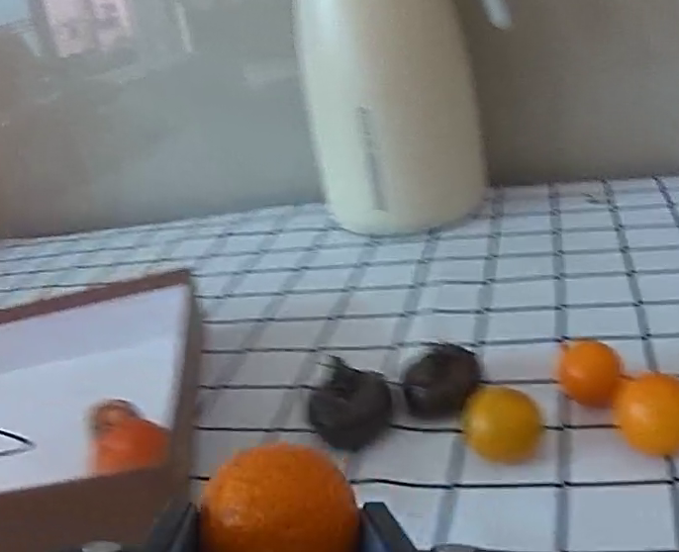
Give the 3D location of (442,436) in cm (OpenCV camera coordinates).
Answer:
(4.7, 7.2, 32.8)

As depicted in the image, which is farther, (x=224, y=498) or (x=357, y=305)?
(x=357, y=305)

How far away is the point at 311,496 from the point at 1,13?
0.742 metres

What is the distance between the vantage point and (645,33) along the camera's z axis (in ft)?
1.848

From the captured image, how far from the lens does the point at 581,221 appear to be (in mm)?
534

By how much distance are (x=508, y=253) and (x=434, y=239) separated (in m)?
0.066

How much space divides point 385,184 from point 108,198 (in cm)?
34.7

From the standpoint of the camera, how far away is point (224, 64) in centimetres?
66.7

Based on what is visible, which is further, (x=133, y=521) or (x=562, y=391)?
(x=562, y=391)

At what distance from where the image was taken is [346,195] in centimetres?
56.9

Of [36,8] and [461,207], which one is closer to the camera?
[461,207]

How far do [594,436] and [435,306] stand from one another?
6.39 inches

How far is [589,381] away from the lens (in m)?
0.316

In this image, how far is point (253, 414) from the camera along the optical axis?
37.3 cm

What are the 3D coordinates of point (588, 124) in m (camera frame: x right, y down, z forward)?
(0.215, -0.133, 0.607)

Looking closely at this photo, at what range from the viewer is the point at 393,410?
33.5cm

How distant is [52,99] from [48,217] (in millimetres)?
136

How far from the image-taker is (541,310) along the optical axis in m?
0.420

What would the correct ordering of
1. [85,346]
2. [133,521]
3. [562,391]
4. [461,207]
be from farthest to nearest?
[461,207] → [85,346] → [562,391] → [133,521]

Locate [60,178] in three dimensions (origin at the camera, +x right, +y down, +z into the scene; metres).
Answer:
(-0.299, -0.110, 0.758)

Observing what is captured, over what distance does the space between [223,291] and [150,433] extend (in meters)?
0.235

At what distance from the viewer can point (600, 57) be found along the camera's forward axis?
58.2cm

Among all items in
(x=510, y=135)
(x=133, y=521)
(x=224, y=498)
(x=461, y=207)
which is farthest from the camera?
(x=510, y=135)
